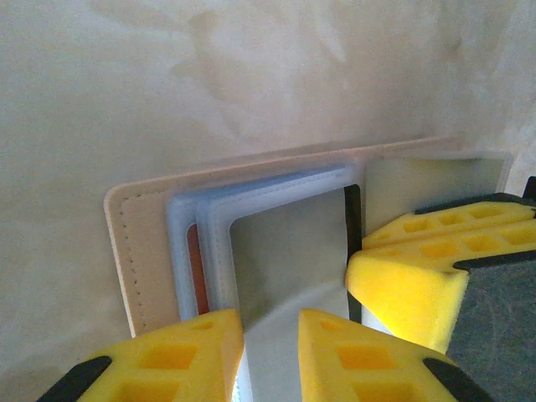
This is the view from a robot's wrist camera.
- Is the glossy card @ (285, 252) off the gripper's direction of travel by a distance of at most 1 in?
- Yes
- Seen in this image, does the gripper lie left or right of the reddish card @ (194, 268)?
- Right
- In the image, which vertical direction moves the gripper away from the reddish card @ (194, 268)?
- Down
